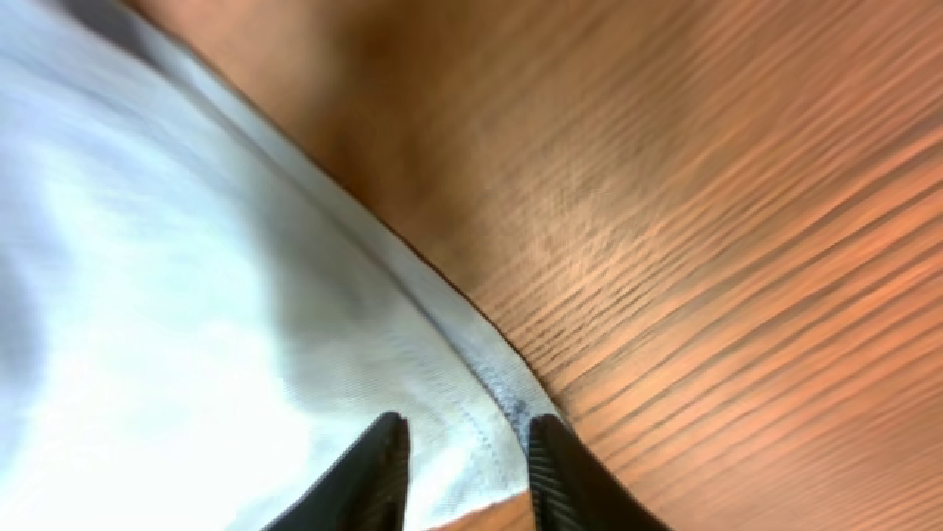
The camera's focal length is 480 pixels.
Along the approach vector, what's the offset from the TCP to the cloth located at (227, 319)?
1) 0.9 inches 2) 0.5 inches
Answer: 1
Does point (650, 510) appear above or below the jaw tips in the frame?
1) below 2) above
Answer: 1
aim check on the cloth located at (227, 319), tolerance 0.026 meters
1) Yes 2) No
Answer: 2
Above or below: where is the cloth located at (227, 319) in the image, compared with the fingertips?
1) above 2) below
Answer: 1
